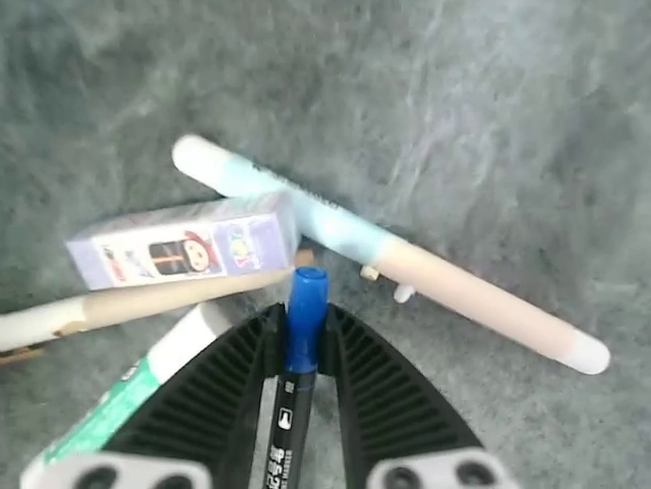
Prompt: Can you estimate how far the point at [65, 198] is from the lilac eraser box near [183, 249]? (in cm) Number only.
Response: 4.7

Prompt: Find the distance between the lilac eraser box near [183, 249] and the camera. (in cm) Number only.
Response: 12.0

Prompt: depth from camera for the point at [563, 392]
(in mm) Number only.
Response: 152

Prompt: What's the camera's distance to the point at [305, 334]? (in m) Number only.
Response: 0.122

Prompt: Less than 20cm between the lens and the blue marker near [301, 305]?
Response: yes

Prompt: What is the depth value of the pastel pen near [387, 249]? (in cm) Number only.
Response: 13.1

